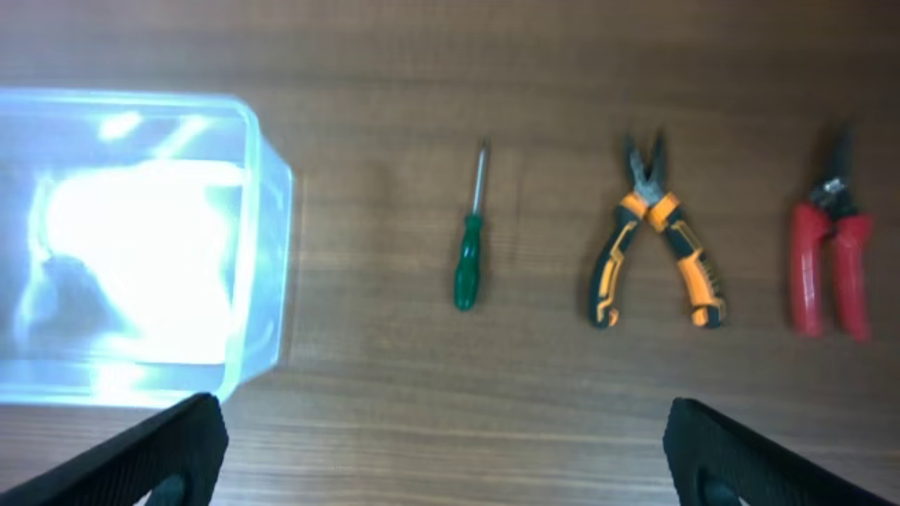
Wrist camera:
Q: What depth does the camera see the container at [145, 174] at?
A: 37.3cm
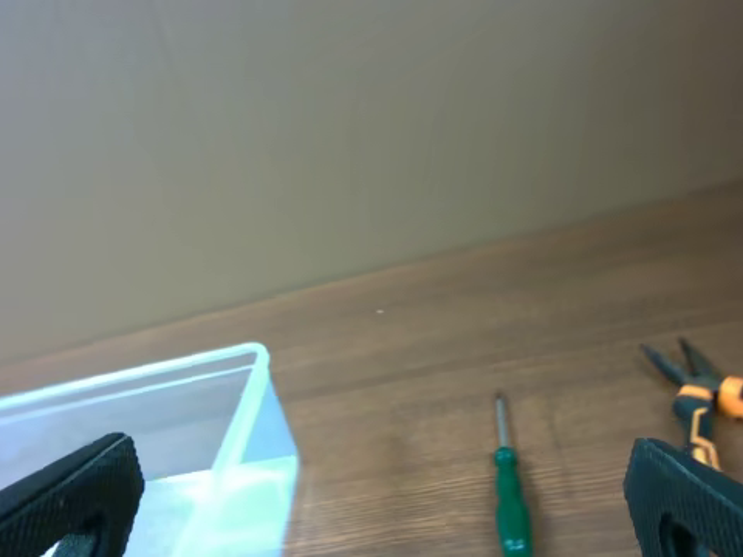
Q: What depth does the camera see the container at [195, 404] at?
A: 35.3cm
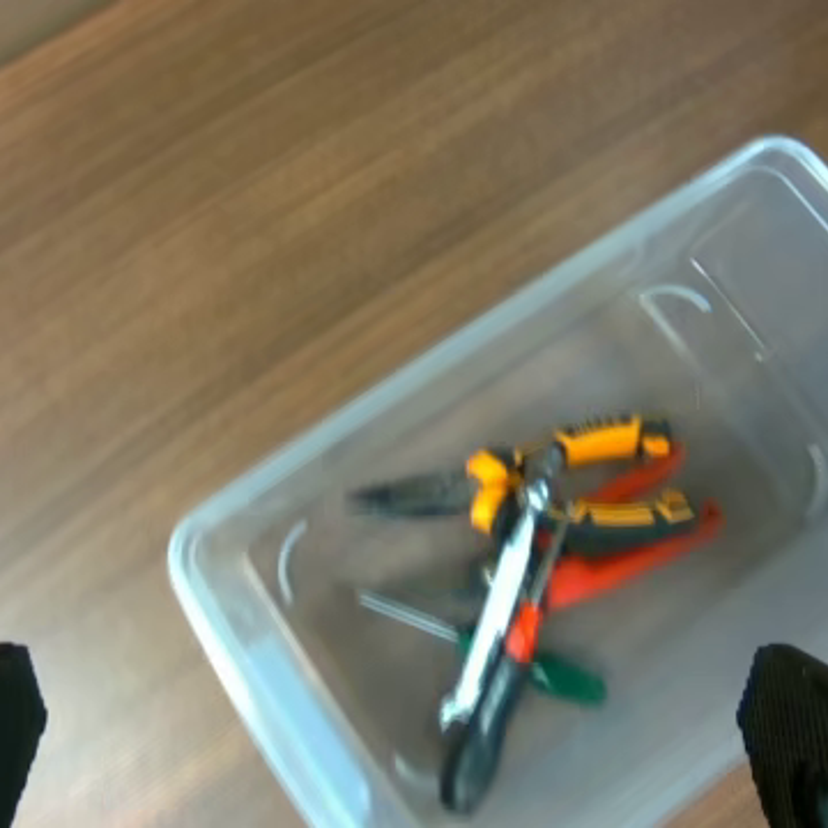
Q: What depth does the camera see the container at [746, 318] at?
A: 39.9cm
